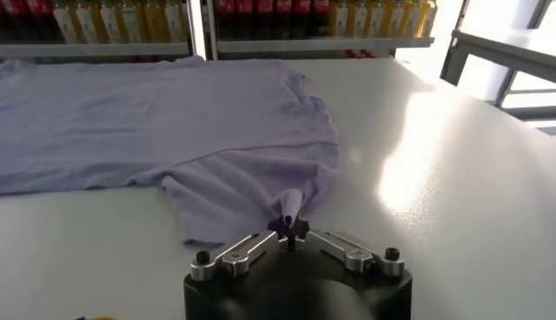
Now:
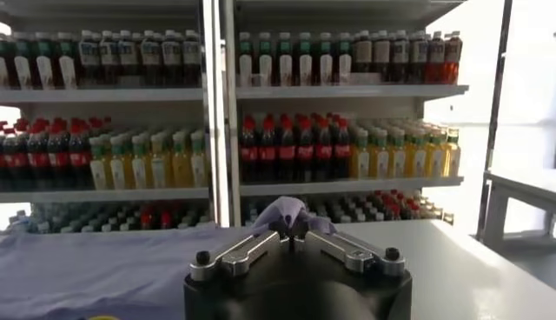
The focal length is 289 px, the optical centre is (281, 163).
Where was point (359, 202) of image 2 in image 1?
hidden
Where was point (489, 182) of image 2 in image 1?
[455, 40]
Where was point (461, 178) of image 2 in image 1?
[432, 39]
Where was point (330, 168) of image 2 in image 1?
[308, 24]
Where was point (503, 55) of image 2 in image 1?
out of view
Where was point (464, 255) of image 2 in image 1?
[411, 77]
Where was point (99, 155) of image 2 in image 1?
[60, 2]
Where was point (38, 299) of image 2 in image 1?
[63, 98]
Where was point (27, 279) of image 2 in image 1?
[44, 89]
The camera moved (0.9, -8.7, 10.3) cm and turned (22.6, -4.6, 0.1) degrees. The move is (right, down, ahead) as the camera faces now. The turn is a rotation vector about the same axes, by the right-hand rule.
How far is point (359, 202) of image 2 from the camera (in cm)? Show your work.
In image 1: hidden, so can't triangulate
Estimated depth: about 128.7 cm
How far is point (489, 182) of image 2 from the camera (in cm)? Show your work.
In image 1: (455, 40)
Lens distortion: small
With the camera's turn undone = (455, 40) rotated by (-22.6, 4.6, -0.1) degrees = (472, 158)
Parallax in y = 158 - 182 = -24 px
Pixels from centre = 158 - 163 = -5 px
Depth = (focal length * move down - pixels from centre * move ahead) / parallax = (289 * (-8.7) - (-5) * 10.3) / (-24) = (-2514.3 - (-51.5)) / (-24) = -2462.8 / (-24) = 102.6 cm
